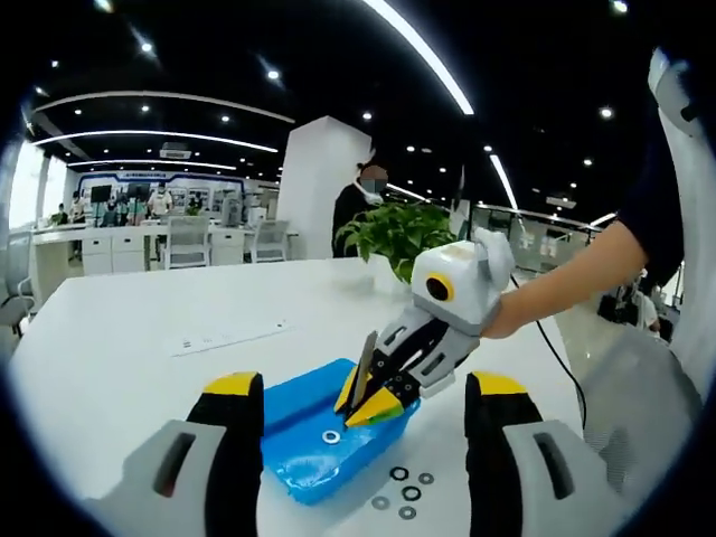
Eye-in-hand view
If you measured from the camera, would the potted plant at (393, 233) or pixel (556, 251) be closer?
The nearer one is the potted plant at (393, 233).
Which is nearer to the camera, would you say: pixel (293, 242) or pixel (246, 385)?
It's pixel (246, 385).
camera to pixel (186, 223) longer than camera to pixel (346, 465)?
yes
how far between the potted plant at (393, 233) and pixel (186, 223)
Somewhere around 2.09 m.
quick q: pixel (199, 148) under 3 m from the cam?
no
How far off is pixel (474, 87) from whoever took this picture?
Roughly 1.99 m from the viewpoint.
